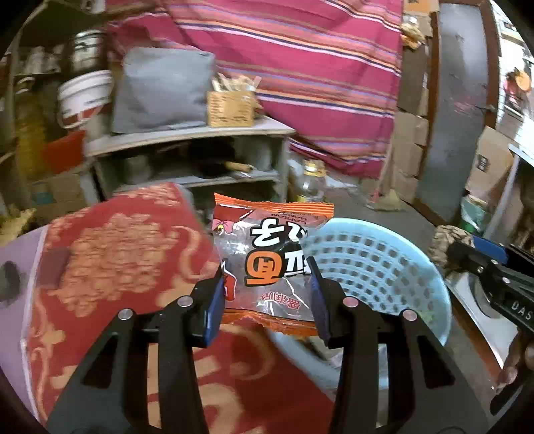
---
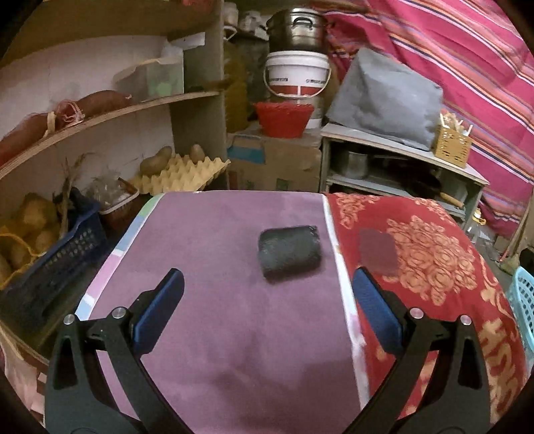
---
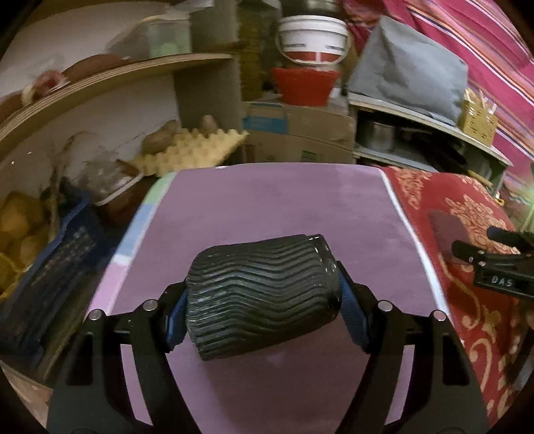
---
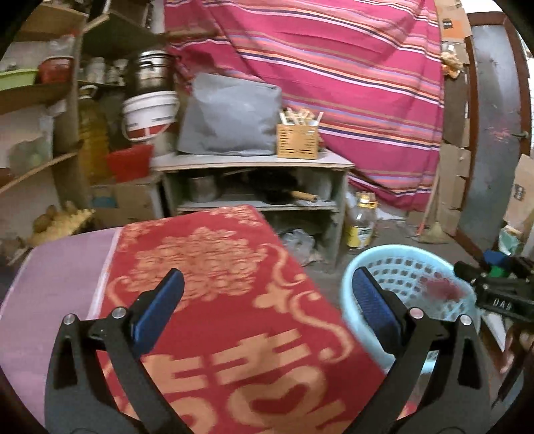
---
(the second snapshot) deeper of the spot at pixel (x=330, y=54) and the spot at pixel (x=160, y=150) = spot at pixel (x=330, y=54)
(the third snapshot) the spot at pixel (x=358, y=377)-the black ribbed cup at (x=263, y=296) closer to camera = black ribbed cup at (x=263, y=296)
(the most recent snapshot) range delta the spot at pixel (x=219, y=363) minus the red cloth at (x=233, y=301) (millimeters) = -84
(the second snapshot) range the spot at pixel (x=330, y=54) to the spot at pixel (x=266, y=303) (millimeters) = 1184
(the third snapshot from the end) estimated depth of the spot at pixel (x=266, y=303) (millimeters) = 225
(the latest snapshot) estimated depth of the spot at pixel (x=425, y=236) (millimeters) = 1168
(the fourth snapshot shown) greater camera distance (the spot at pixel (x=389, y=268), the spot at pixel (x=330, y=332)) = spot at pixel (x=389, y=268)
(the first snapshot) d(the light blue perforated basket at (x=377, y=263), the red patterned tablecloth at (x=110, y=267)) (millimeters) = 418
